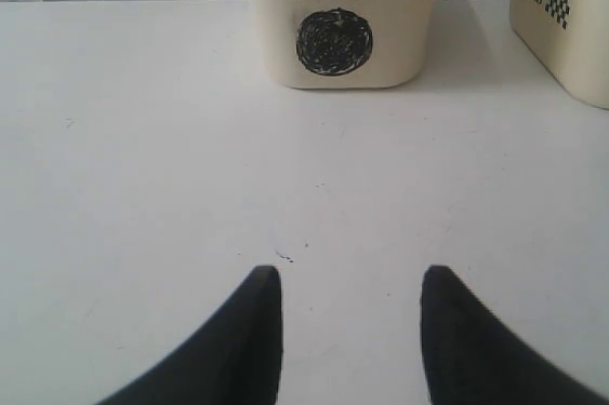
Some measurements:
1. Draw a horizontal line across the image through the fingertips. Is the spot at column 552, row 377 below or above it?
Below
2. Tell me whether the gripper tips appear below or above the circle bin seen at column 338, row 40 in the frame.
Below
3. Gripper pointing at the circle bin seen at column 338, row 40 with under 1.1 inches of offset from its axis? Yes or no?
Yes
